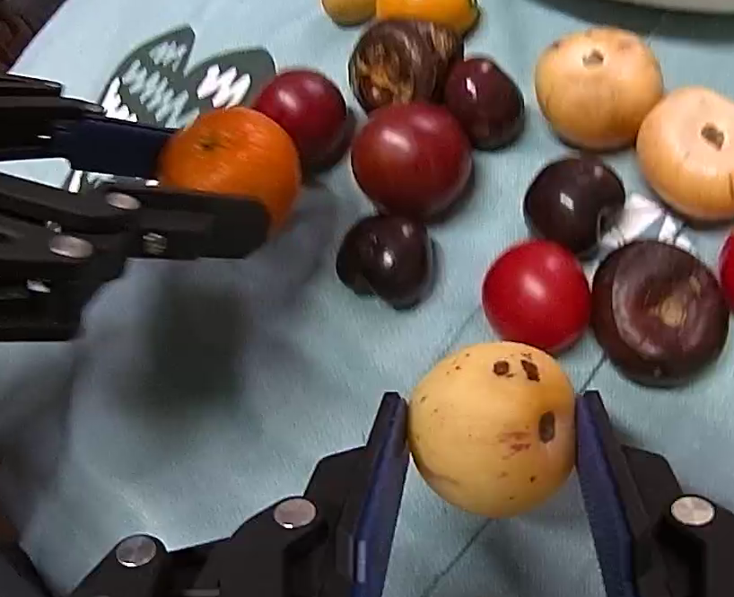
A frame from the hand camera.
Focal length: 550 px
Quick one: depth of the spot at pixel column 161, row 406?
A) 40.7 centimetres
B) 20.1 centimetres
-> B) 20.1 centimetres
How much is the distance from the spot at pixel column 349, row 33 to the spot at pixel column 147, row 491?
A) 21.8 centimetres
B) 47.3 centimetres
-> A) 21.8 centimetres
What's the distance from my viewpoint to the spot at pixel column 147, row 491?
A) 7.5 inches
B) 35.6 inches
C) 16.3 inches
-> A) 7.5 inches
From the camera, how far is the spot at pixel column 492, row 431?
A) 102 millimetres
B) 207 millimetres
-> A) 102 millimetres
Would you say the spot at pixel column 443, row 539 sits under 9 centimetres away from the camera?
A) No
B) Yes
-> A) No
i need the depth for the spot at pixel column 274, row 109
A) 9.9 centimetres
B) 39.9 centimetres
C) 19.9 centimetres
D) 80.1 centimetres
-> C) 19.9 centimetres
